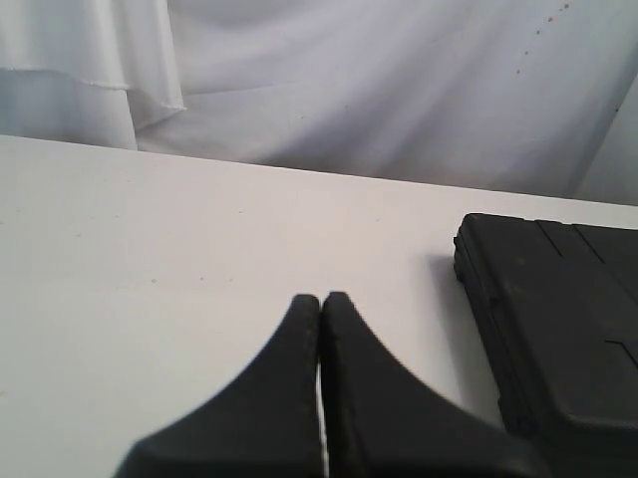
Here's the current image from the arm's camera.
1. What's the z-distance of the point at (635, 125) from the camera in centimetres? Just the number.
77.8
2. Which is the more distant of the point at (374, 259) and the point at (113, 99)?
point at (113, 99)
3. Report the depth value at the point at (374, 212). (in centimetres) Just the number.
58.8
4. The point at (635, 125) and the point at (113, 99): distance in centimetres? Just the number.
80.3
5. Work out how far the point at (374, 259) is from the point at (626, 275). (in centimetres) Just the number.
21.9
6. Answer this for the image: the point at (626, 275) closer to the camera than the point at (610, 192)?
Yes.
